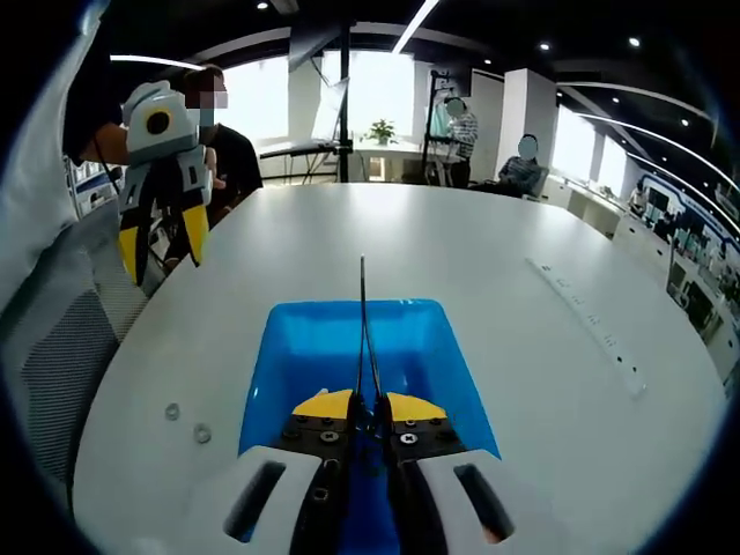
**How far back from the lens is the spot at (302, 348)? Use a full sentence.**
From the viewpoint of this photo, the spot at (302, 348) is 181 mm away.

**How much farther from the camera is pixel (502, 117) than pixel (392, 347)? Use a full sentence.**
Relative to pixel (392, 347), pixel (502, 117) is further back by 2955 mm.

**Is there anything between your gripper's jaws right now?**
A thin, dark, upright object appears to be between the jaw tips.

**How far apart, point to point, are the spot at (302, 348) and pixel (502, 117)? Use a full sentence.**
The distance separating the spot at (302, 348) and pixel (502, 117) is roughly 4838 mm.

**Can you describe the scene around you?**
You are over a white table in a bright, open office with a dark ceiling and strip lights. A blue bin sits under your gripper, with two small ring-like pieces to its left and a long white power strip to its right. Several people are in the room, and a second gripper with yellow-and-black fingers is raised at the left.

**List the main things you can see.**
White table, blue bin, power strip, two small ring-like pieces, another gripper, people, potted plant, windows, ceiling lights.

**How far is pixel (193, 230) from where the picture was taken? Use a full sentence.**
The distance between the lens and pixel (193, 230) is 157 mm.

